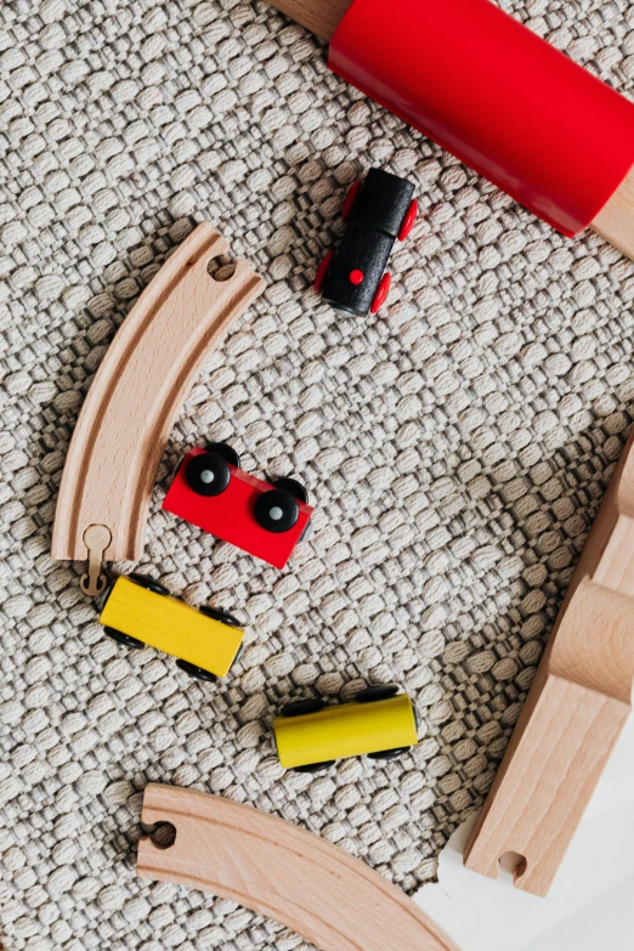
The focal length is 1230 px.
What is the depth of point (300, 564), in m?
0.553
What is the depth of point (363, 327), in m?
0.552
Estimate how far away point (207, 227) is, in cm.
54.3
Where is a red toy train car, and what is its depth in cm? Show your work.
Position in the image: (239, 504)
Opposite edges: (176, 471), (301, 535)
Size in the image = √((301 − 176)² + (535 − 471)²) = 140 px
Physical size ≈ 6.0 cm
Depth = focal length × physical size ÷ size in the image = 1230 × 6.0 ÷ 140 = 52.7 cm
